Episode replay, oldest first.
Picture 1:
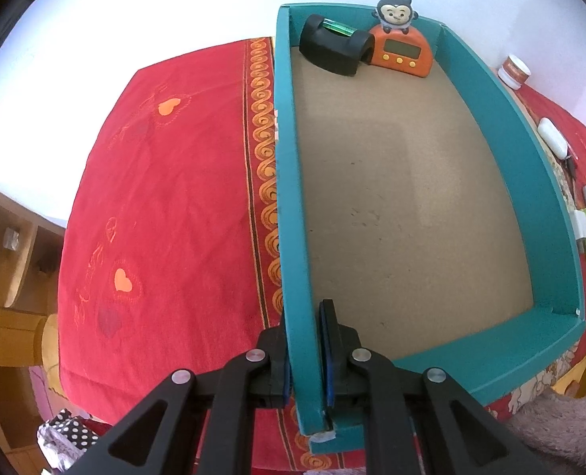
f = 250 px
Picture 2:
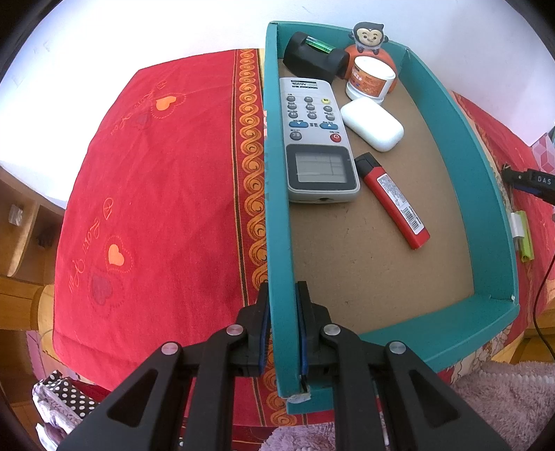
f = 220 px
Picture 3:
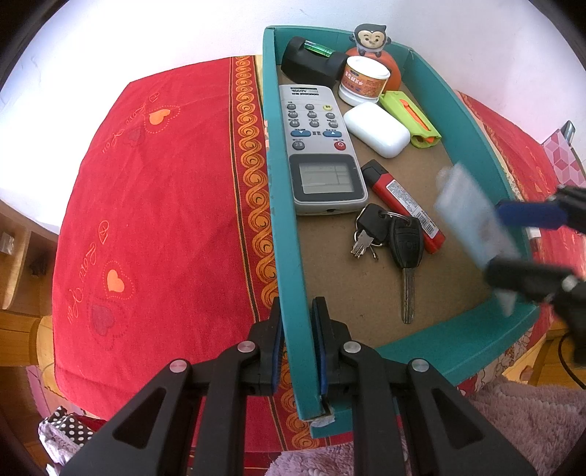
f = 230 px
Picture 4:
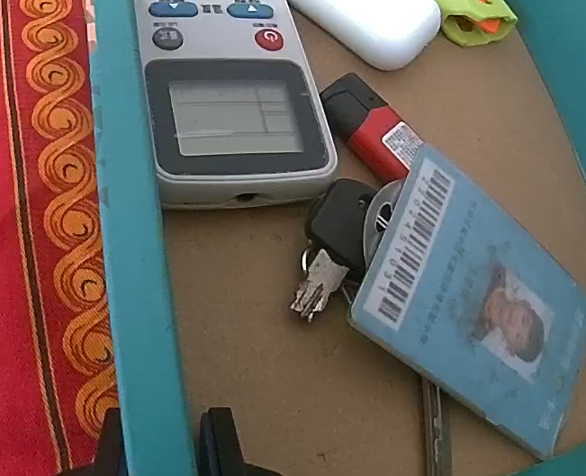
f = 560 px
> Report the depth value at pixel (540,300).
0.156 m
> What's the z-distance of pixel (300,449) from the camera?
0.132 m
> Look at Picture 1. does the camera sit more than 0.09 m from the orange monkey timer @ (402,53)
yes
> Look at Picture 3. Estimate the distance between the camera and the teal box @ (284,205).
0.091 m
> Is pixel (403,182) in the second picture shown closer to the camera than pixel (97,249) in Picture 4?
no
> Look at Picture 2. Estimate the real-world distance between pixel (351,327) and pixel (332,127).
0.145 m
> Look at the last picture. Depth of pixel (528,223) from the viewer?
0.182 m
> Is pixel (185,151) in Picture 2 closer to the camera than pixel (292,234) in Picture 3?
no
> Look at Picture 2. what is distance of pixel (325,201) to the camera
0.137 m
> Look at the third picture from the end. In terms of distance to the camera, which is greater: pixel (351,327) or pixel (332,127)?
pixel (332,127)
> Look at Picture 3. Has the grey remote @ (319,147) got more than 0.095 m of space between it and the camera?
yes
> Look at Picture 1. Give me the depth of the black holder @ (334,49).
0.161 m
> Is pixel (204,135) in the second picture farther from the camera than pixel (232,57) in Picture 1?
no
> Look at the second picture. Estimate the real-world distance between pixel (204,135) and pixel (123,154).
0.087 m
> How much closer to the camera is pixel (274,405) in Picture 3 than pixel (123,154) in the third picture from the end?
0.051 m
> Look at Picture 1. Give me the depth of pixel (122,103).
0.206 m
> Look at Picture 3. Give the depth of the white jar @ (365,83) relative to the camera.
0.151 m
